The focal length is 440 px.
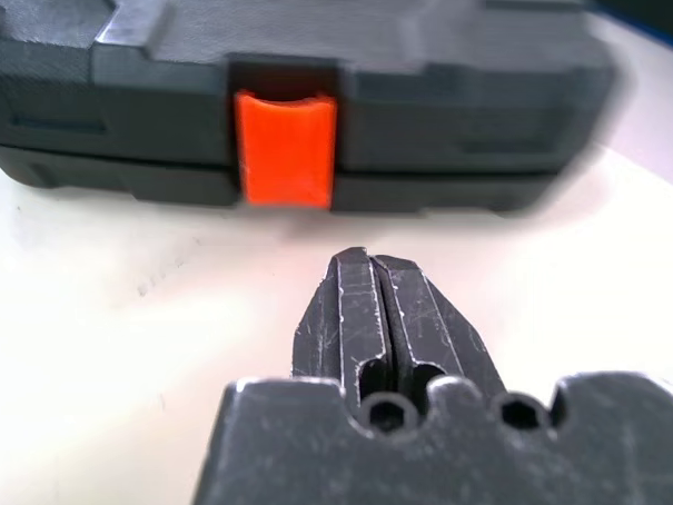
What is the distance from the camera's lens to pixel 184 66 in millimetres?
112

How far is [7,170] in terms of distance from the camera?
0.15 metres

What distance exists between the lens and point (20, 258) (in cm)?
14.3

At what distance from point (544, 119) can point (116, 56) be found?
11.9 centimetres

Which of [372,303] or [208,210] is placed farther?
[208,210]

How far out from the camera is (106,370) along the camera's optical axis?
12.5cm

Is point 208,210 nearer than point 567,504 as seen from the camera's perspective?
No

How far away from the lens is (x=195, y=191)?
14.7cm

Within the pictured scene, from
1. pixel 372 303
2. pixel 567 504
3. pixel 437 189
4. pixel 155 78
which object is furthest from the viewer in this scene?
pixel 437 189

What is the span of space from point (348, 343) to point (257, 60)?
0.264 feet

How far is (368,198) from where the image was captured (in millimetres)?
146

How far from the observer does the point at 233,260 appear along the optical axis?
0.15m

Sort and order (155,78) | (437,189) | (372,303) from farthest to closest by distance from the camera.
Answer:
(437,189)
(155,78)
(372,303)

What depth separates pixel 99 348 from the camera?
12.8 centimetres

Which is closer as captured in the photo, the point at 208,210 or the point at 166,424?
the point at 166,424

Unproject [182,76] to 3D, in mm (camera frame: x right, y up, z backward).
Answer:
(-39, 45, -112)

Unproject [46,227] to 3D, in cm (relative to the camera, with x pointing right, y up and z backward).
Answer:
(-9.9, 0.9, -15.0)

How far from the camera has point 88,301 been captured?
0.14 m

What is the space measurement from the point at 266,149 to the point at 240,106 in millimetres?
13

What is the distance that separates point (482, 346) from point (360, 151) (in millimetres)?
76

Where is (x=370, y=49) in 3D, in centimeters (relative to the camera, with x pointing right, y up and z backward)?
(0.9, 5.4, -11.8)

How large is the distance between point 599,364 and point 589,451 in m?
0.12

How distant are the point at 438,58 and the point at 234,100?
56 mm
